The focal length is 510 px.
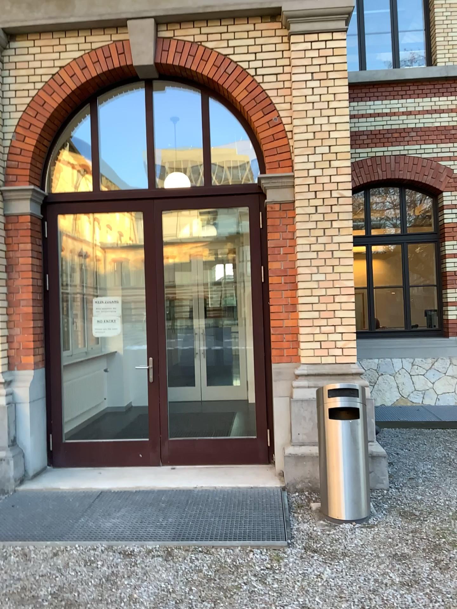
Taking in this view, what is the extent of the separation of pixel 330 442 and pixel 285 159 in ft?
8.60

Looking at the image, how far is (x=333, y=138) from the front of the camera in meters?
4.73

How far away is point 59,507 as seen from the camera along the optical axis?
412 centimetres

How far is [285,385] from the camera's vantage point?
15.5 ft

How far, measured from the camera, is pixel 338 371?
4.59 meters

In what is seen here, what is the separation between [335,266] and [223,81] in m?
2.11

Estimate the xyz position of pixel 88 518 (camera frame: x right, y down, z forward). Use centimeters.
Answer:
(-107, 169, 389)

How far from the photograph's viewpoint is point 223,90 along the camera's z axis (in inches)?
196

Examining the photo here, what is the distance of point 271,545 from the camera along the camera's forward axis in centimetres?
345

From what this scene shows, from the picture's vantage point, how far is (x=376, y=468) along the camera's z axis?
4645 mm

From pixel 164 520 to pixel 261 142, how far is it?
3484 mm

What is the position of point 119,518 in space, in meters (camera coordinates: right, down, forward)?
(-0.83, 1.69, 3.88)

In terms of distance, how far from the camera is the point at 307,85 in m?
4.75

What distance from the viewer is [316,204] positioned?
472 cm

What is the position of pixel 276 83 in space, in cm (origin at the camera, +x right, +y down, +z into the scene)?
(47, -207, 489)

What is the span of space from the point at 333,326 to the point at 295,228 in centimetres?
97

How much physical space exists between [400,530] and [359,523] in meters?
0.29
